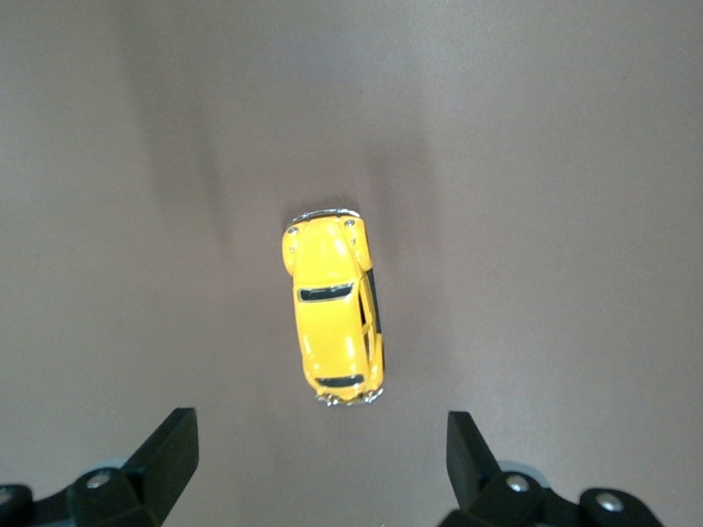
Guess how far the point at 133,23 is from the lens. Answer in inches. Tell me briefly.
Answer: About 9.2 inches from the camera.
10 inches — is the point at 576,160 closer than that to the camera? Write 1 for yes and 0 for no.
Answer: 1
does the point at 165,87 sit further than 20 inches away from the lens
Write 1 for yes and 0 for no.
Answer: 0
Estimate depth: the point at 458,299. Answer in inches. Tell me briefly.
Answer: I'd say 9.5 inches.
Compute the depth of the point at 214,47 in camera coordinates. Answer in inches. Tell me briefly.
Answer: The depth is 9.1 inches.
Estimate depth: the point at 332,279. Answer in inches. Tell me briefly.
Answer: The point at 332,279 sits about 8.5 inches away.
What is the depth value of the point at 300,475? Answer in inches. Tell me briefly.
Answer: Roughly 10.8 inches.
